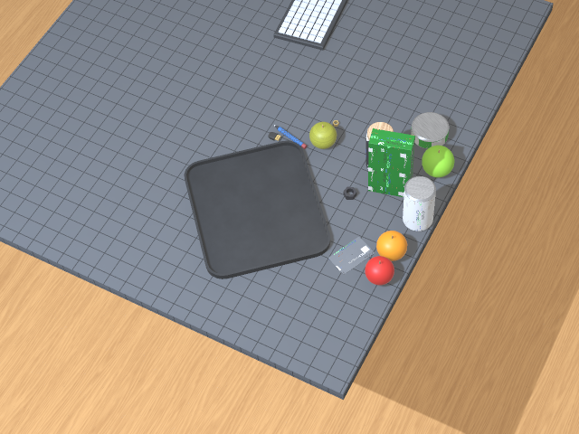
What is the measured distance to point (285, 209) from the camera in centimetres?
245.4

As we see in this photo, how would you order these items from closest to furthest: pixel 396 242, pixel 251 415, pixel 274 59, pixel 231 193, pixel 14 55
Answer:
pixel 396 242 → pixel 231 193 → pixel 274 59 → pixel 251 415 → pixel 14 55

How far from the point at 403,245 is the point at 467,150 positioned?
0.326 metres

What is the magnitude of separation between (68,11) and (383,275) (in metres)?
1.124

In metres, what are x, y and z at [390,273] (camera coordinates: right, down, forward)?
(0.209, 0.117, 2.304)

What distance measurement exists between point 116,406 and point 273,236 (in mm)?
939

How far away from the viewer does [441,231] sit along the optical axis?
10.948 feet

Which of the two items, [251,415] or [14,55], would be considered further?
[14,55]

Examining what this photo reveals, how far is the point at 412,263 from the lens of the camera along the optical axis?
2.365 meters

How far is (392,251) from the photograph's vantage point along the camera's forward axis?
232.6 centimetres

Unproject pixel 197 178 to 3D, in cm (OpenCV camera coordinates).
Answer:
(-20.8, -8.7, 251.3)

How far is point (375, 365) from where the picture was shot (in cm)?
310.9

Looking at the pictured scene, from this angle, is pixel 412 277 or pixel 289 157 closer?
pixel 289 157

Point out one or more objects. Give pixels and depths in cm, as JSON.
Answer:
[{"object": "can", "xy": [430, 129], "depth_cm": 251.2}, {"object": "tray", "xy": [256, 210], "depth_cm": 245.7}]

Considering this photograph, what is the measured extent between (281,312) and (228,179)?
0.362 m

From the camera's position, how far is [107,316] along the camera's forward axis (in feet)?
10.641

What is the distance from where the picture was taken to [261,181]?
2.499m

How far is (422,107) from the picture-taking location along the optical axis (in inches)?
102.07
